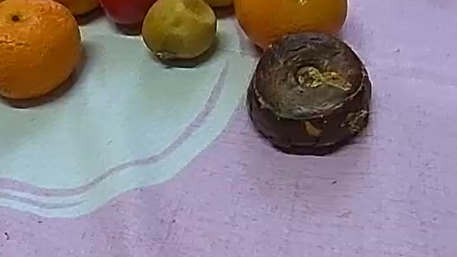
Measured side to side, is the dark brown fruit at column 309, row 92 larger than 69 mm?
no
